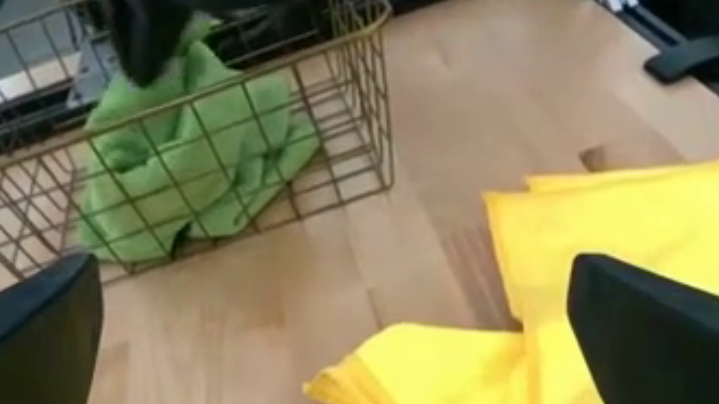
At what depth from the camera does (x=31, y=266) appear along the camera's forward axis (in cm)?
48.5

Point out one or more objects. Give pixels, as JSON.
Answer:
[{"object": "wire basket", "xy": [320, 61]}]

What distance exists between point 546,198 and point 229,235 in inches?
7.69

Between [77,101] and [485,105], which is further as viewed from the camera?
[77,101]

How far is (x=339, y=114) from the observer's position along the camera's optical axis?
53.1 centimetres

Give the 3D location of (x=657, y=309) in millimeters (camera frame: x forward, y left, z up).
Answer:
(91, -36, -13)

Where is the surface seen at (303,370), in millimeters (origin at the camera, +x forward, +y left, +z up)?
(364, 30, -86)

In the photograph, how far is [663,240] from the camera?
364 millimetres

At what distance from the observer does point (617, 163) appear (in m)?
0.426

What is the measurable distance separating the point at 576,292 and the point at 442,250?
293mm

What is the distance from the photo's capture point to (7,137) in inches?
24.70

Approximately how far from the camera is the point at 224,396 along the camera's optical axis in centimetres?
36.2

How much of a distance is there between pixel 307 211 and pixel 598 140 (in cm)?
18.4

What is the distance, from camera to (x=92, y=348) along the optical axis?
0.099 meters

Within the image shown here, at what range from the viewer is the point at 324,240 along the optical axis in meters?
0.434

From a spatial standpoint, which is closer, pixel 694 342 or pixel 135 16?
pixel 694 342

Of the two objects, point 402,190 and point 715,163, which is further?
point 402,190

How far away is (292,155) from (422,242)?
0.111 m
